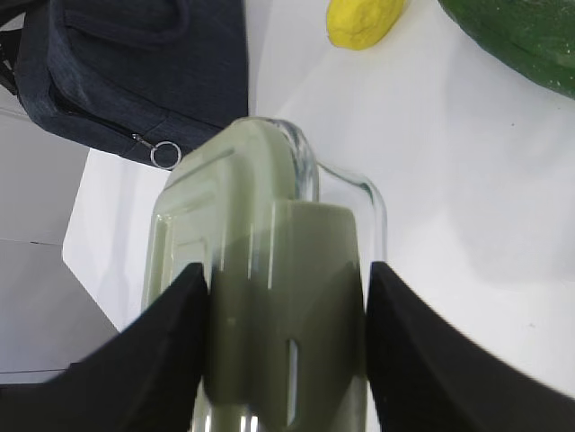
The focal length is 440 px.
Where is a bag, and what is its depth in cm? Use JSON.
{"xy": [136, 63], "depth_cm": 39.4}
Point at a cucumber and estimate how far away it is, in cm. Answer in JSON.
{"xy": [522, 40], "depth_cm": 23.9}
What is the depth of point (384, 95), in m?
0.34
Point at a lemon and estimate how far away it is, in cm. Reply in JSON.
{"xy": [361, 23], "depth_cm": 33.3}
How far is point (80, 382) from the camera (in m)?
0.07
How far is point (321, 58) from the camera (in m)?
0.41
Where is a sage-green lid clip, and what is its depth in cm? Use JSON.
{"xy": [288, 297], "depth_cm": 9.9}
